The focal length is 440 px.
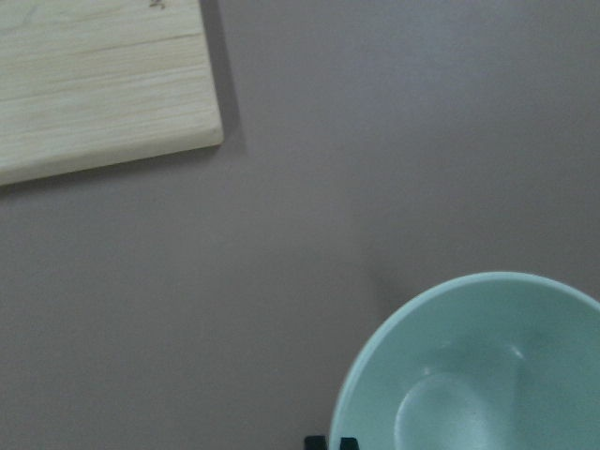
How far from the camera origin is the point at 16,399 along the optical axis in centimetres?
21.7

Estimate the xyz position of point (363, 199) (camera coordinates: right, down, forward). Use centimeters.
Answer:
(3.7, -1.7, 25.6)

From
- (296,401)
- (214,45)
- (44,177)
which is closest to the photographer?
(296,401)

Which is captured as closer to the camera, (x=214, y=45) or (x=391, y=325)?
(x=391, y=325)

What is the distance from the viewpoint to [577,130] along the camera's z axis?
0.28 metres

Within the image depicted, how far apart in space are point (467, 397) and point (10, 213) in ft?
0.85

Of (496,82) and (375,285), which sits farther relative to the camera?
(496,82)

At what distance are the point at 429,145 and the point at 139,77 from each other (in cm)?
17.6

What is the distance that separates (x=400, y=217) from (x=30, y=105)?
8.54 inches

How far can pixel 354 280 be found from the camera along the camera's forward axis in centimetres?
24.4

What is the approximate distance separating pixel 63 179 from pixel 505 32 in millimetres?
295

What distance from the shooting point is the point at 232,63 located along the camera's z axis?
0.894 feet

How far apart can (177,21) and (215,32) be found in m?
0.03

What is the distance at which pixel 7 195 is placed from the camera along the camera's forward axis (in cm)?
24.3

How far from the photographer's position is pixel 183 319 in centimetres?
23.3

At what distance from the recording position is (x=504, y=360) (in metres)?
0.20

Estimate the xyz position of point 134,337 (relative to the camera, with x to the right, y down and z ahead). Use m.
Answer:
(-0.087, 0.057, 0.229)

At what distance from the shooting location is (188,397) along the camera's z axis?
223 mm

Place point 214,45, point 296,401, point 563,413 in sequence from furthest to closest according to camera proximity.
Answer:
point 214,45
point 296,401
point 563,413

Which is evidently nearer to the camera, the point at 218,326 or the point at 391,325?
the point at 391,325

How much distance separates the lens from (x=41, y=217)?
0.24 metres

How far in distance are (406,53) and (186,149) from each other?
0.15 m

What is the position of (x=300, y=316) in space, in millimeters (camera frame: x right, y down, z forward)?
(0, 48, 237)
